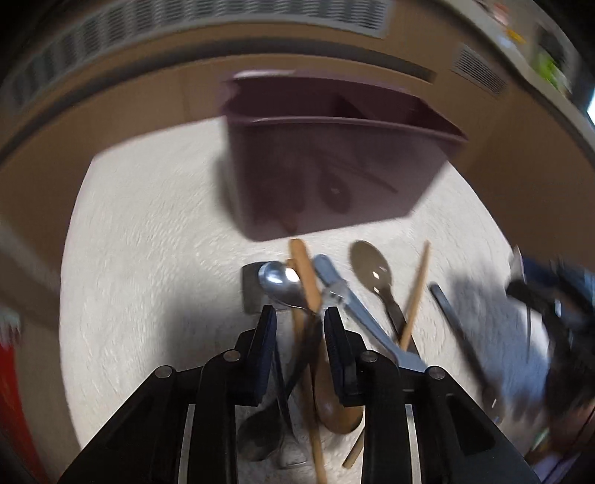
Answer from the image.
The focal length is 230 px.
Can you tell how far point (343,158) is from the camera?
12.2 centimetres
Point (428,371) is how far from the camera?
6.6 centimetres
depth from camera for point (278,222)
16.2 centimetres
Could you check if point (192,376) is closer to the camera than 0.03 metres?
no
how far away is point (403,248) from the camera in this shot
19.4 centimetres
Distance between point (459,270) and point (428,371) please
17.2 centimetres
